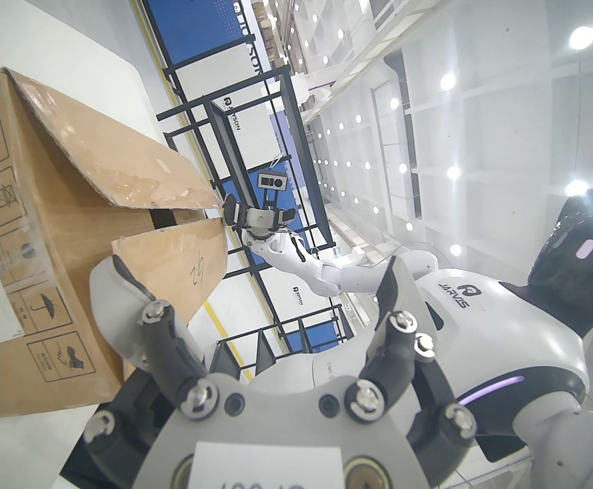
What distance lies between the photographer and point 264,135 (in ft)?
9.463

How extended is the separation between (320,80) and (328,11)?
1.196 m

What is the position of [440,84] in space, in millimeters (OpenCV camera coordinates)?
(2727, -2838, 3607)

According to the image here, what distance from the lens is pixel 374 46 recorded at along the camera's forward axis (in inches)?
144.63

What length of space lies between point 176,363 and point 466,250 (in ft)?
18.983

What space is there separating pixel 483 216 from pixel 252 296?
14.730 ft

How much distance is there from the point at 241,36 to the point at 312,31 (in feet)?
10.146

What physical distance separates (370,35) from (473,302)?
537.9 cm

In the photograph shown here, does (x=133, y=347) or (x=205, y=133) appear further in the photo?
(x=205, y=133)

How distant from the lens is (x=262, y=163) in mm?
3023

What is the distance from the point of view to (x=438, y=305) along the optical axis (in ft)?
1.245

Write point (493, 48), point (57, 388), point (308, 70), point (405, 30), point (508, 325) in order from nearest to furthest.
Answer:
point (57, 388) → point (508, 325) → point (493, 48) → point (405, 30) → point (308, 70)

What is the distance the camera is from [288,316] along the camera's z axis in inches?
143.26

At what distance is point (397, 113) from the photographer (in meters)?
4.398

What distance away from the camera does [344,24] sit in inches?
153.86

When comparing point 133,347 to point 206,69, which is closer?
point 133,347

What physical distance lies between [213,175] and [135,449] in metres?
3.297

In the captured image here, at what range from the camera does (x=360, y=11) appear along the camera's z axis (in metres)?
3.669

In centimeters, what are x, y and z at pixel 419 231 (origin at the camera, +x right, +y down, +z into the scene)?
(317.3, -38.8, 507.2)

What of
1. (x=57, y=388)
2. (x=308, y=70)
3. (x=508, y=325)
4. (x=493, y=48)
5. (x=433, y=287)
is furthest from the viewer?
(x=308, y=70)

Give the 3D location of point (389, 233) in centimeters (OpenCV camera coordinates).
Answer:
(276.2, -39.7, 570.7)

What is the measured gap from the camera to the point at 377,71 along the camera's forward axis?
430.6cm
